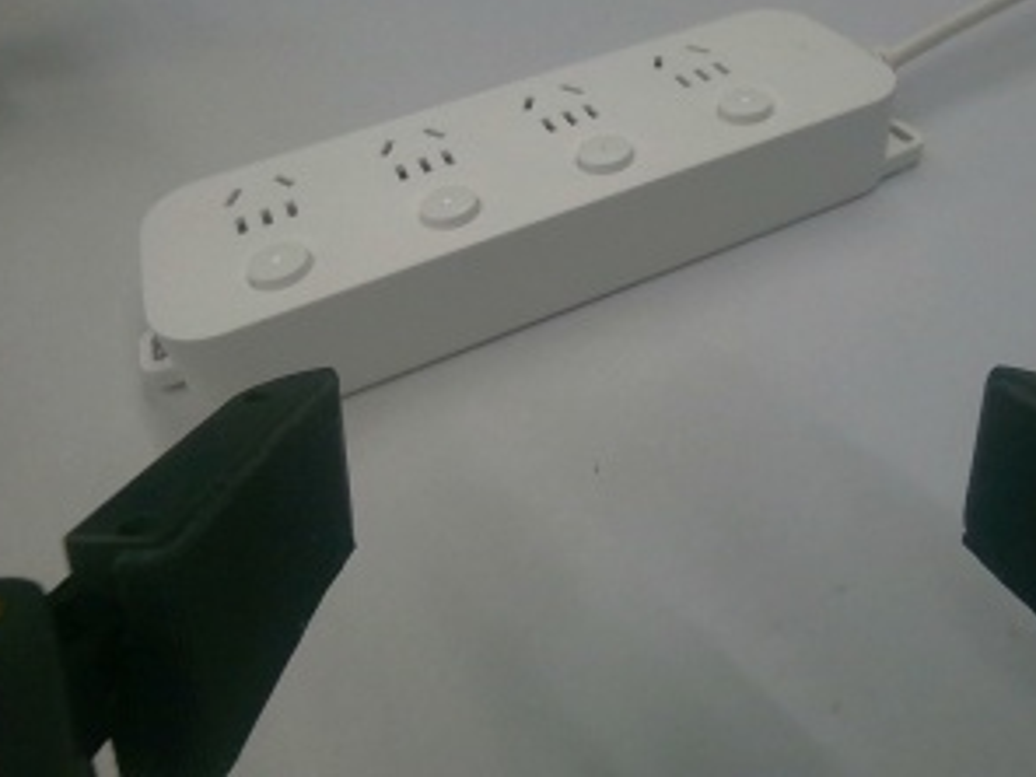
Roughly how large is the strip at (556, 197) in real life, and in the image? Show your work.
Physical span ~ 19.4 cm
Opposite edges: (148, 324), (890, 95)
Span in the image = sqrt((890 - 148)**2 + (324 - 95)**2) = 777 px
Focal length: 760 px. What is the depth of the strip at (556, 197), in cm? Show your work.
Depth = focal length * physical span / span in the image = 760 * 19.4 / 777 = 19.0 cm
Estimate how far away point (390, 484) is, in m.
0.172
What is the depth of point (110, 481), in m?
0.178
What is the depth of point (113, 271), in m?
0.236
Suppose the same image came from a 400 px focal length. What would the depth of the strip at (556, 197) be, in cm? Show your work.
Depth = focal length * physical span / span in the image = 400 * 19.4 / 777 = 10.0 cm
